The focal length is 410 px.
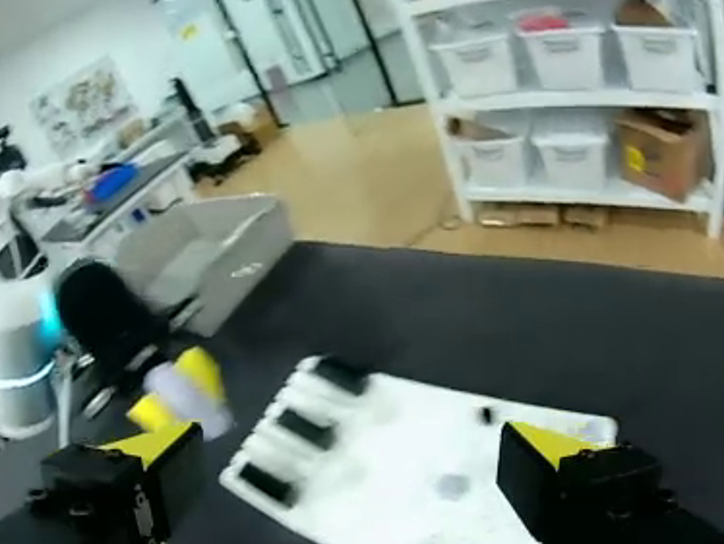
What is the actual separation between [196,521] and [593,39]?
4.949ft

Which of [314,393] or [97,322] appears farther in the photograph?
[314,393]

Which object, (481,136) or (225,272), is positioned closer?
(225,272)

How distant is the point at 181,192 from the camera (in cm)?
183.4

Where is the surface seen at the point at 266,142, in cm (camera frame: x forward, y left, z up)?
(401.8, 98.9, 134.6)

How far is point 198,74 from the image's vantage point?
13.745 feet

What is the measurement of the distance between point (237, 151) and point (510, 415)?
396.0cm

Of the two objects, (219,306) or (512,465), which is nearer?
(512,465)

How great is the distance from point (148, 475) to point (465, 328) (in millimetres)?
342

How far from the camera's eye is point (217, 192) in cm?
351.7

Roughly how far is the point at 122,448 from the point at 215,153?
392.1cm

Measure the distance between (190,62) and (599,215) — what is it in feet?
15.01

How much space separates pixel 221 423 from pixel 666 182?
1633 millimetres

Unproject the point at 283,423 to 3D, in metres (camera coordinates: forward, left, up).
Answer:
(0.330, 0.067, -0.129)

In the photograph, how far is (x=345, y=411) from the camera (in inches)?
13.64

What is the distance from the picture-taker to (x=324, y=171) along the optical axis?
9.656 ft

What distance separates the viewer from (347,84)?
3.57 metres

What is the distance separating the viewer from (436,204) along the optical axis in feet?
6.77

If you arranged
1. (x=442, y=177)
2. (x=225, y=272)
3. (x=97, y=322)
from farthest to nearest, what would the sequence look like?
1. (x=442, y=177)
2. (x=225, y=272)
3. (x=97, y=322)

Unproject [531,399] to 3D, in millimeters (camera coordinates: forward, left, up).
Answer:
(295, -135, -101)

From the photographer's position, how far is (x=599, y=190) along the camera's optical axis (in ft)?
4.63

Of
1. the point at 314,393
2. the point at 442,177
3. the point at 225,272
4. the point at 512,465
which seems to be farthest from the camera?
the point at 442,177

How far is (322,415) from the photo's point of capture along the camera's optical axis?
1.151 ft
